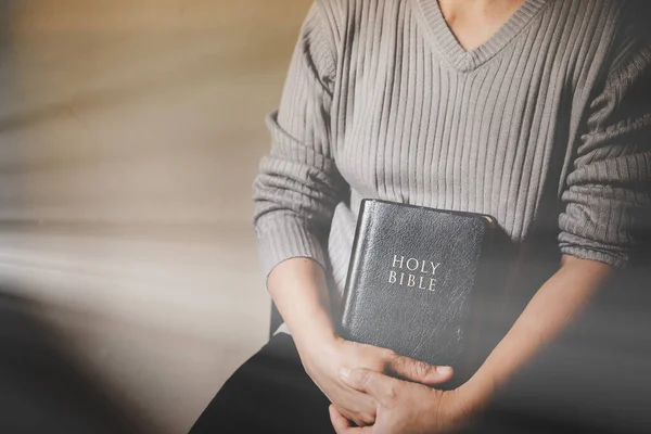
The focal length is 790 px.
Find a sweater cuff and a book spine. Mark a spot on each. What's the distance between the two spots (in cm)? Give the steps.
Sweater cuff: pixel (596, 255), depth ≈ 89.9 cm
Book spine: pixel (356, 262), depth ≈ 91.2 cm
Offset across the image ≈ 27.3 cm
Depth offset = 91.2 - 89.9 = 1.3 cm
Distance = sqrt(offset across the image^2 + depth offset^2) = sqrt(27.3^2 + 1.3^2) = 27.3 cm
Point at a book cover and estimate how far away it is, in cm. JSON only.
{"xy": [420, 282], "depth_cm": 88.3}
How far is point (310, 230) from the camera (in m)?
1.038
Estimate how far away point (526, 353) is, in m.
0.888
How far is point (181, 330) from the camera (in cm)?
118.1
